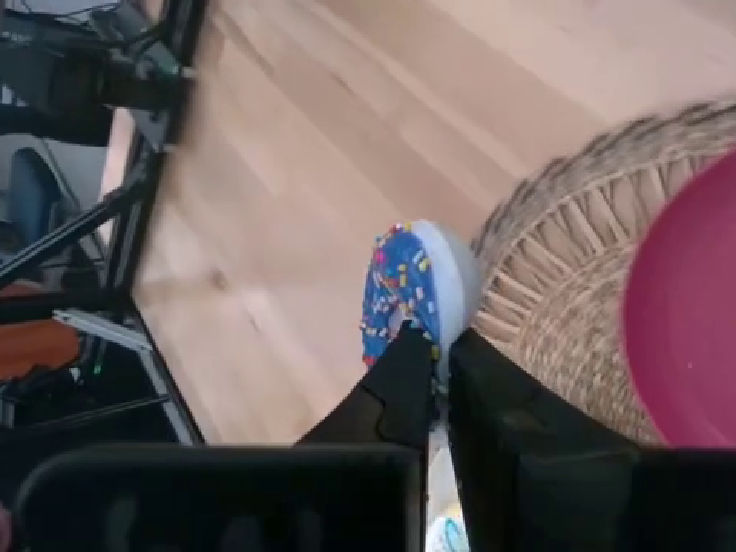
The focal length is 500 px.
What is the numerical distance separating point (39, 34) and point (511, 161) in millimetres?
563

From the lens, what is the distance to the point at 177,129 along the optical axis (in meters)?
0.681

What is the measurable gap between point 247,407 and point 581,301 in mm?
443

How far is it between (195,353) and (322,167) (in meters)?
0.369

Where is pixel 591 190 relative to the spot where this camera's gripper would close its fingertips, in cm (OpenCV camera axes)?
(12.3, -7.0, 18.9)

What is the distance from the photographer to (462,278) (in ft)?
0.336

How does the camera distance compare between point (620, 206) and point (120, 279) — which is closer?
point (620, 206)

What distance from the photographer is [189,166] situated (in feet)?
2.182

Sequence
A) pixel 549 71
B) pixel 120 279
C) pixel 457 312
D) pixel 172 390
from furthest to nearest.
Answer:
pixel 120 279 → pixel 172 390 → pixel 549 71 → pixel 457 312

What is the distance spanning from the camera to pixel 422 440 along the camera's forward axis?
0.201 ft

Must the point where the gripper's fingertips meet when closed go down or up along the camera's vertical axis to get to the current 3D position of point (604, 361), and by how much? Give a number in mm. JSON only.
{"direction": "down", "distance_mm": 34}

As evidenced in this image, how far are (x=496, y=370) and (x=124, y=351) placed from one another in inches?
36.49

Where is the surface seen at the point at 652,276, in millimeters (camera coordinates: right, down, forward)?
(152, 0, 259)

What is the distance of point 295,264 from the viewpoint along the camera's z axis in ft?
1.706

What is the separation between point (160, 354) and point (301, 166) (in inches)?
18.08

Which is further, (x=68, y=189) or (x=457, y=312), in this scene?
(x=68, y=189)

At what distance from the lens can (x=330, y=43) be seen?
0.453 metres

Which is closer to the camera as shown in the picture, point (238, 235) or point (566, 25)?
point (566, 25)

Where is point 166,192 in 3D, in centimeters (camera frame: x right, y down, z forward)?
(-29.0, -12.0, 72.1)

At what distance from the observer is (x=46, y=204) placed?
235.1 centimetres

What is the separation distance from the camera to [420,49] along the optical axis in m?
0.383

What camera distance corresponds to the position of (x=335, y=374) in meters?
0.488

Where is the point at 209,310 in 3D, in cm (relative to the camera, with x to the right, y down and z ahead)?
(-21.0, 4.6, 66.3)

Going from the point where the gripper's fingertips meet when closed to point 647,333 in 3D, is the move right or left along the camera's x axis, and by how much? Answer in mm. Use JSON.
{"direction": "right", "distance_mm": 138}

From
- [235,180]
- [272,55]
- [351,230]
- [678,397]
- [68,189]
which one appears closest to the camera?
[678,397]

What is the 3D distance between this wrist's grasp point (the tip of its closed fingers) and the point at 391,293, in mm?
18

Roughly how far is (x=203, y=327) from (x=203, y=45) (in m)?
0.361
